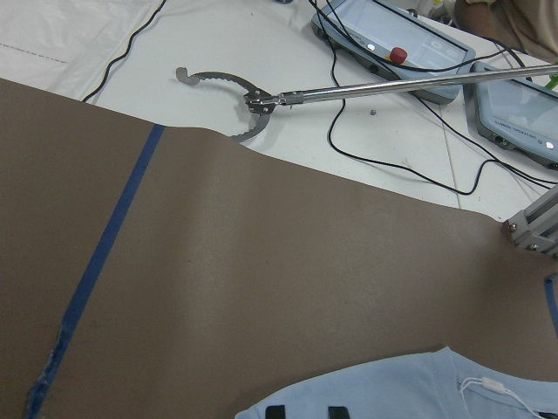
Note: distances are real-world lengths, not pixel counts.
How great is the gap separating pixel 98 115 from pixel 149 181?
8.5cm

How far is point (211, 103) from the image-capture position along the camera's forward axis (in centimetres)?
57.6

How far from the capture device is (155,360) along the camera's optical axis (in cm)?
26.0

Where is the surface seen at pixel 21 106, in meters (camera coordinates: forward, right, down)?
(0.346, -0.221, -0.090)

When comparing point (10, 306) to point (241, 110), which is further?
point (241, 110)

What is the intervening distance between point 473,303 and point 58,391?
0.33 m

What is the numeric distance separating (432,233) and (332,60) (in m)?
0.45

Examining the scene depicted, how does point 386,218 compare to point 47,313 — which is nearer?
point 47,313

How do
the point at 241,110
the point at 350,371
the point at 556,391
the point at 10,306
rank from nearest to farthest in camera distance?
the point at 10,306, the point at 350,371, the point at 556,391, the point at 241,110

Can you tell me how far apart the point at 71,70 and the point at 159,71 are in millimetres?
115

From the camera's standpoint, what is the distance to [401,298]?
1.120ft

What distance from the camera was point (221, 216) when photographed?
33.9cm

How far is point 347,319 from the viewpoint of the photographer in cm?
31.6

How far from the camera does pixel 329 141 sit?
599mm

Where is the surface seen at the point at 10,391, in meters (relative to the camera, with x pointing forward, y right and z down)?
(0.229, -0.153, 0.102)

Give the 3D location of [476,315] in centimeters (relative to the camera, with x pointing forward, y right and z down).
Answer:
(35.3, 17.2, 9.0)

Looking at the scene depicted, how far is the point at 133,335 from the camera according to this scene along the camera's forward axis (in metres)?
0.27

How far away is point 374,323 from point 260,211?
0.13 meters

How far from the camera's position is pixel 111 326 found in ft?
0.87

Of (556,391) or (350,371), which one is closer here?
(350,371)

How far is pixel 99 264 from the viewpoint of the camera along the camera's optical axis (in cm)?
28.6

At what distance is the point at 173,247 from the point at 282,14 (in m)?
0.62

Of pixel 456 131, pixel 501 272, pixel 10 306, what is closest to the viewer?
pixel 10 306
